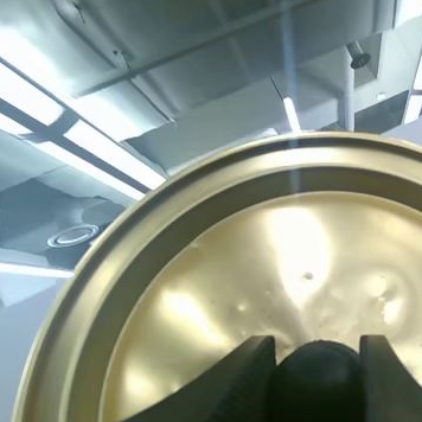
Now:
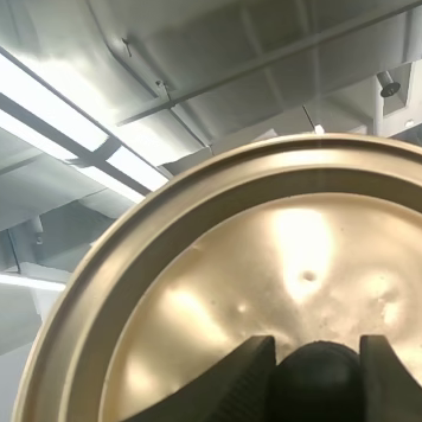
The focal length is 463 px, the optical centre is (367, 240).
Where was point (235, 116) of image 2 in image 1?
[200, 89]
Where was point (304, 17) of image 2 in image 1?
out of view
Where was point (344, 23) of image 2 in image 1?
out of view
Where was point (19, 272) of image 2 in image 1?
out of view
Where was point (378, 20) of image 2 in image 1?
out of view
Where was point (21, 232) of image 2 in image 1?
out of view
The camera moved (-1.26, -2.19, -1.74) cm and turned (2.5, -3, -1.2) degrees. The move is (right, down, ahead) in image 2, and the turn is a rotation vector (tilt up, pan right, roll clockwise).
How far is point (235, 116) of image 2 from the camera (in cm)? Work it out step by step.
In image 1: (200, 89)
Lens distortion: small
With the camera's turn undone = (200, 89) rotated by (-2.5, 3, 1.2) degrees = (232, 110)
Parallax in y = 110 - 116 = -6 px, too small to triangulate
Estimated depth: about 203.9 cm
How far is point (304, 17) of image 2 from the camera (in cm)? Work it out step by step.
In image 1: out of view, so can't triangulate
Estimated depth: about 167.9 cm
